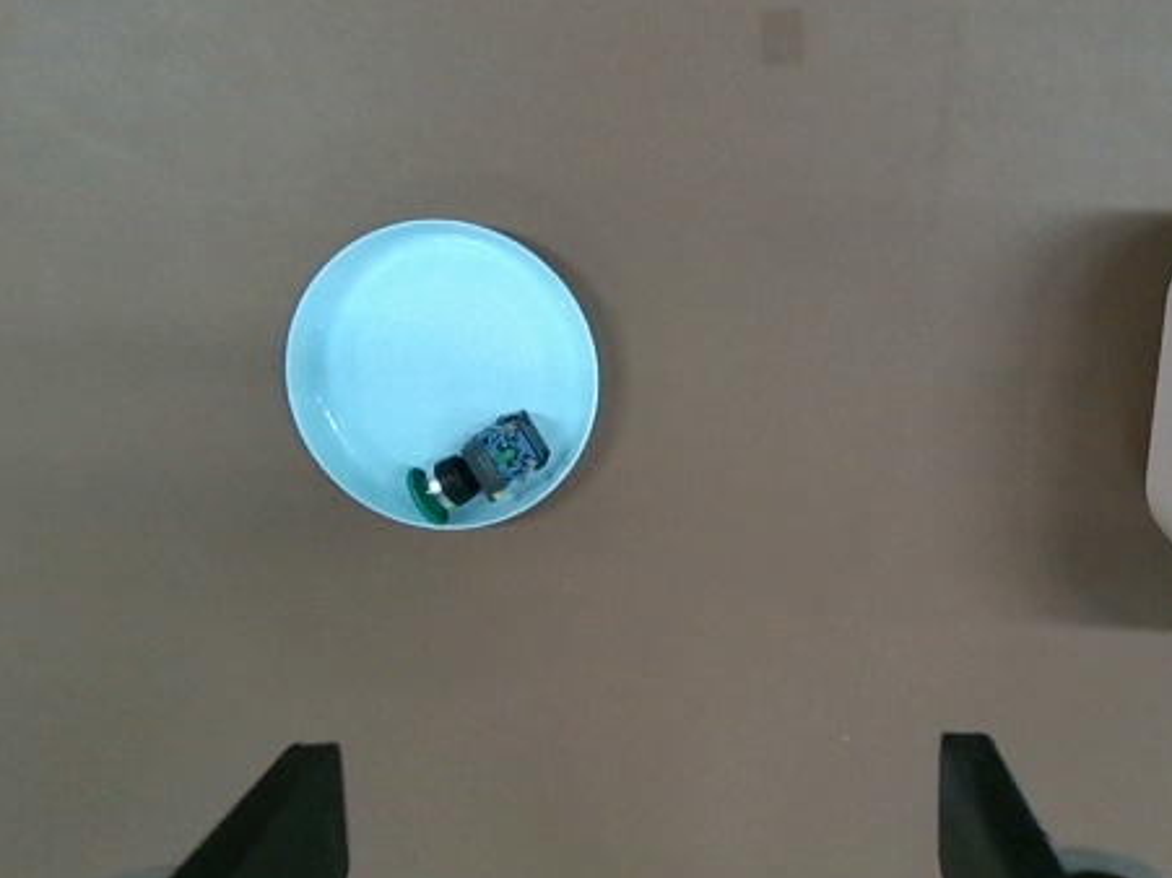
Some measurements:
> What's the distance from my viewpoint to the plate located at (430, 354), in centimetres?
60.3 centimetres
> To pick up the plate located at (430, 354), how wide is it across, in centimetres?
18.7 centimetres
